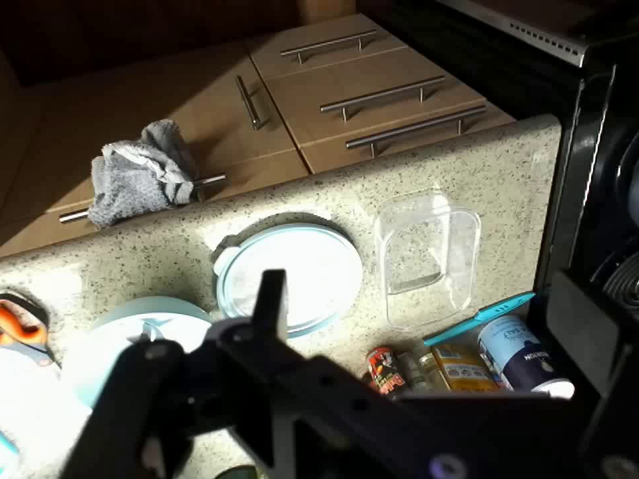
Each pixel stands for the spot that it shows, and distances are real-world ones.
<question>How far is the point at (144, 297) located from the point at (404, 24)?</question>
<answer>30 in.</answer>
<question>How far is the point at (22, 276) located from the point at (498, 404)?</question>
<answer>22 in.</answer>
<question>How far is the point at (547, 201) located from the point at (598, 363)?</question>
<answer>24 in.</answer>
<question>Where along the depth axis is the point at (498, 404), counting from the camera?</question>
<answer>4 in.</answer>
